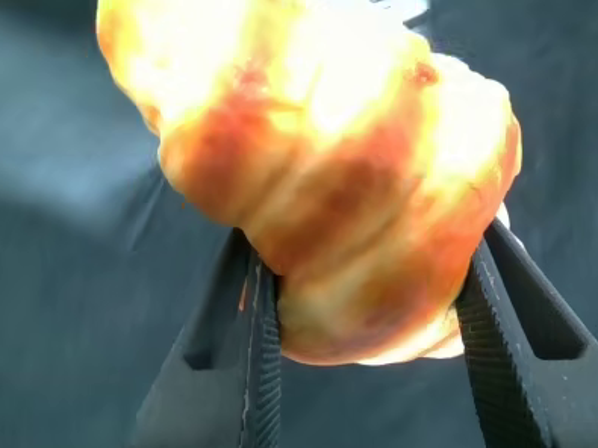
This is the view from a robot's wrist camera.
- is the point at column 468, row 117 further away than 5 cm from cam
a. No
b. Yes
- b. Yes
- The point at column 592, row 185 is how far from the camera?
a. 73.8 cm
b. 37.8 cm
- b. 37.8 cm
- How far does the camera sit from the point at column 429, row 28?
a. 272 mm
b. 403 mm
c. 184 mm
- a. 272 mm
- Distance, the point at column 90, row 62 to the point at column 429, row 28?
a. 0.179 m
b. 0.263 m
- a. 0.179 m
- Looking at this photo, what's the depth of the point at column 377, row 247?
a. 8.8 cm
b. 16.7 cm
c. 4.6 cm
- a. 8.8 cm
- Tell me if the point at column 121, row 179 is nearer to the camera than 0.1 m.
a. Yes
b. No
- b. No
